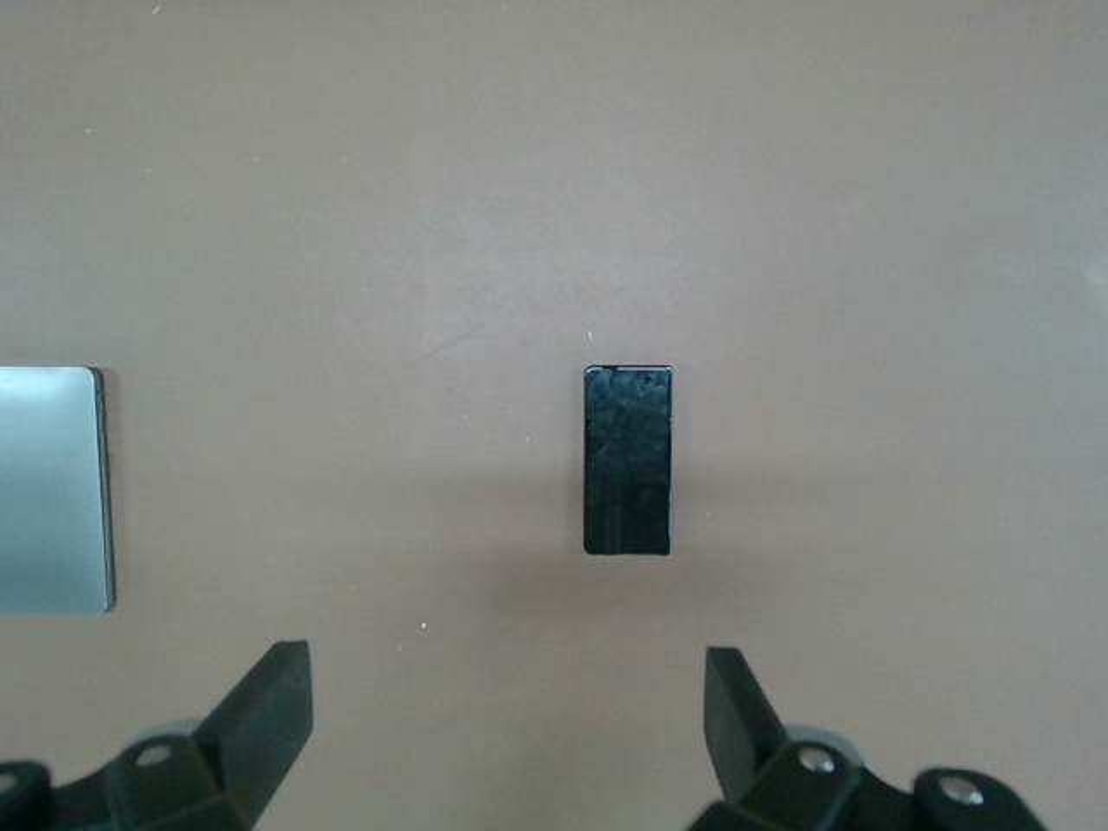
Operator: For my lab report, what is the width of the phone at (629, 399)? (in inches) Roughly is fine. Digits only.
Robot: 3
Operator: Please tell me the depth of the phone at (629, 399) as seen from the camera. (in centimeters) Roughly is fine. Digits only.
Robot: 55
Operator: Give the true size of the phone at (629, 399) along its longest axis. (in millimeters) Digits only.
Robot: 156
